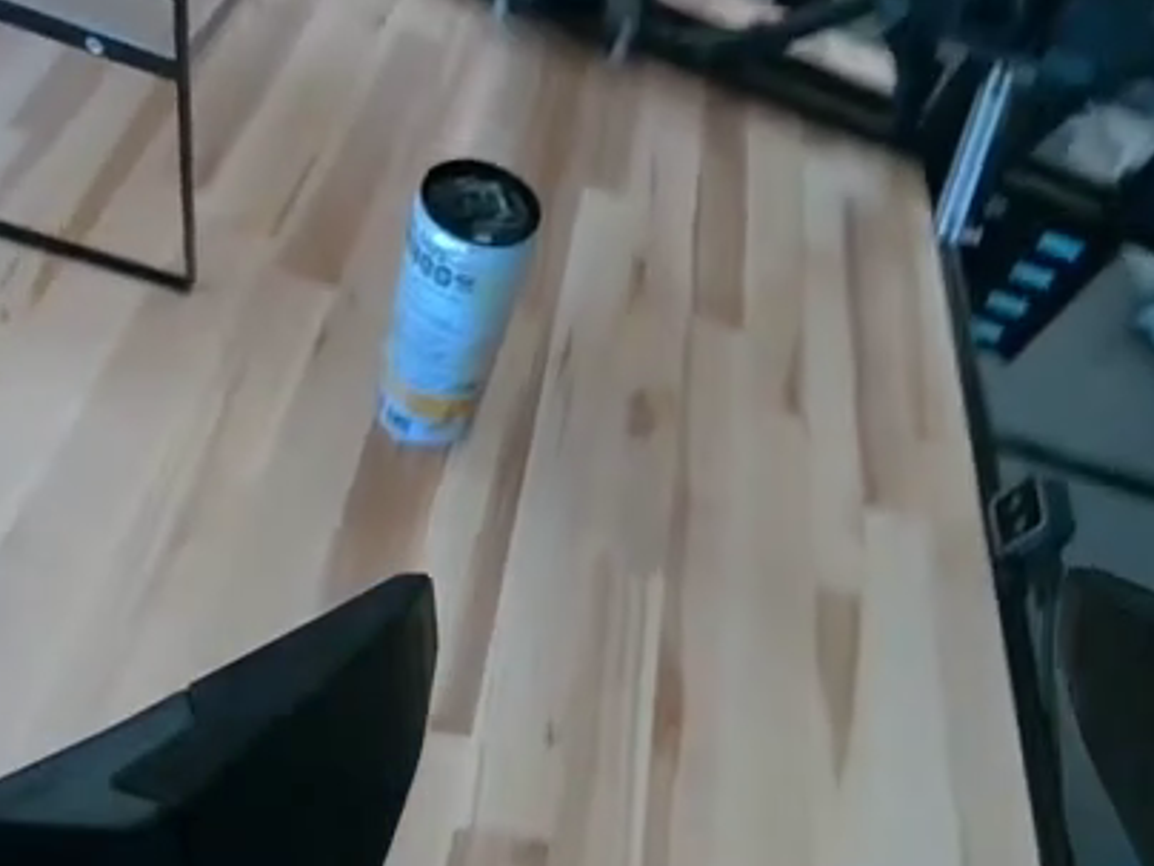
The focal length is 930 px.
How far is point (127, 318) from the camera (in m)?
0.492
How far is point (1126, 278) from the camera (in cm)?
249.4
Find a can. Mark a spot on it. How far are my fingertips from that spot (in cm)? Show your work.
Where the fingertips would meet: pixel (748, 622), depth ≈ 11.0 cm
Can: pixel (469, 247), depth ≈ 39.5 cm
Ahead = object depth - fingertip depth = 39.5 - 11.0 = 28.5 cm
Right of the fingertips ≈ -9.2 cm
Down from the fingertips ≈ -11.0 cm
Distance = √(ahead² + right² + down²) = √(28.5² + (-9.2)² + (-11.0)²) = 31.9 cm
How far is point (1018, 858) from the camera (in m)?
0.501
